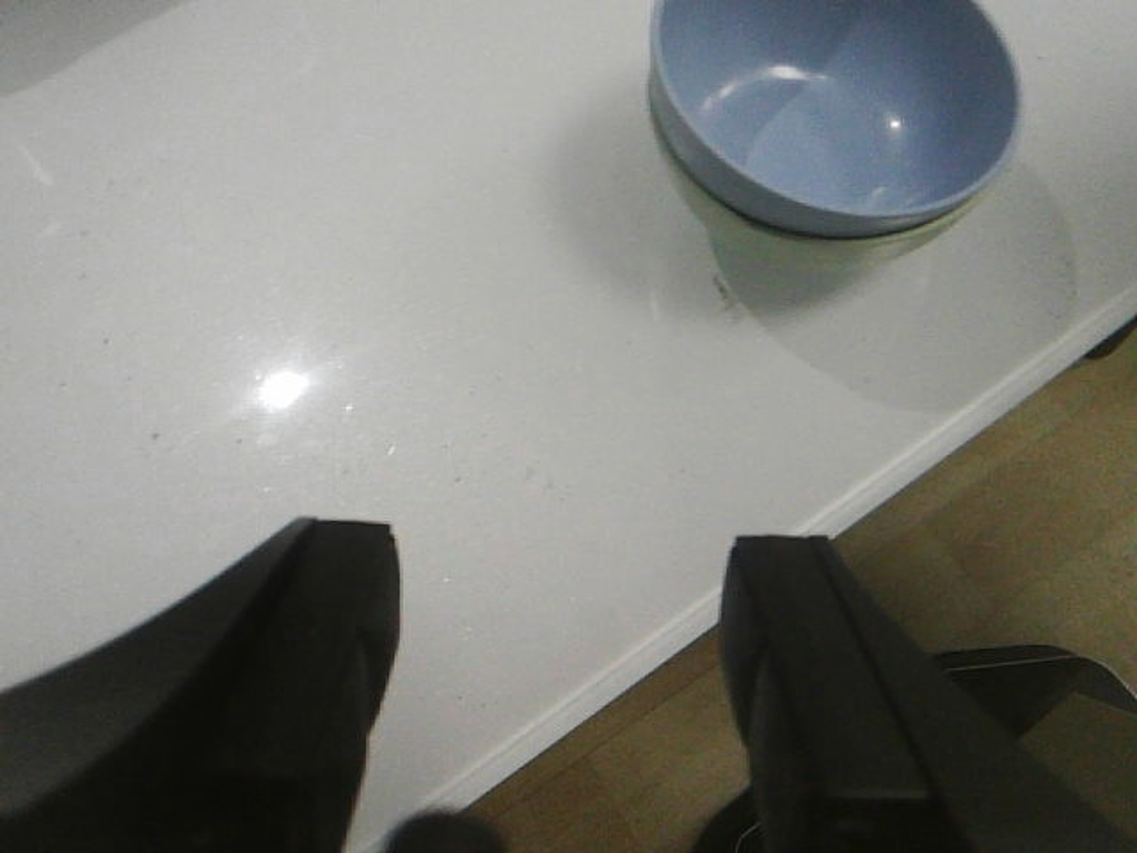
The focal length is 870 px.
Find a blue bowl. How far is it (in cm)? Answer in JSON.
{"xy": [826, 116], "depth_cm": 36.7}
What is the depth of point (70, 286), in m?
0.382
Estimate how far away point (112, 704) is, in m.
0.073
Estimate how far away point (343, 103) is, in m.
0.410
